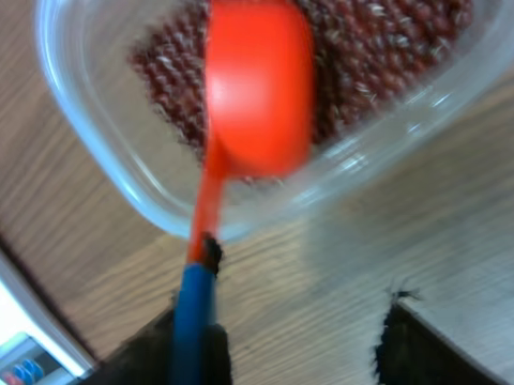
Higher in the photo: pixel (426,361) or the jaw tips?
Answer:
The jaw tips.
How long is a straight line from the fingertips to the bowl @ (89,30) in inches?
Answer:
5.1 inches.
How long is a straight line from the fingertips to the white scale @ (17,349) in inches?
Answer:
10.7 inches.
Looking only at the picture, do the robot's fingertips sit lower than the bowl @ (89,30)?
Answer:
Yes.
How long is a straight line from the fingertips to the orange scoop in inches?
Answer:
3.4 inches.
